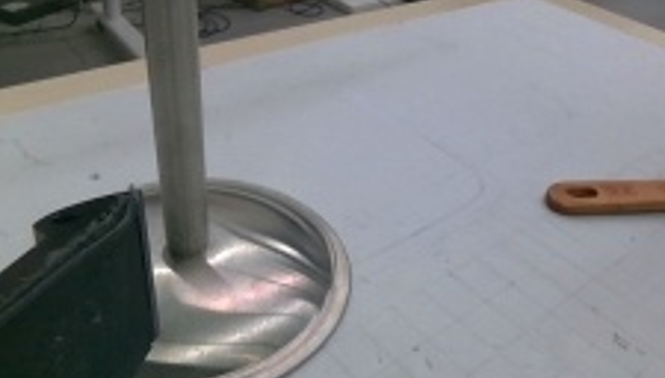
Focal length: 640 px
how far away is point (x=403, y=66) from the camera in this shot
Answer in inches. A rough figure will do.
20
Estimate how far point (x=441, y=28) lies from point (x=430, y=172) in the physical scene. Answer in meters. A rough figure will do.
0.25
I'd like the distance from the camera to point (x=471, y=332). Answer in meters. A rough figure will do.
0.28
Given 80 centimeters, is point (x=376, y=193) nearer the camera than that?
Yes
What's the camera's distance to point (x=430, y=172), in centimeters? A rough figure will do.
39
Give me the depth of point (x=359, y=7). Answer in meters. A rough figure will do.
2.26
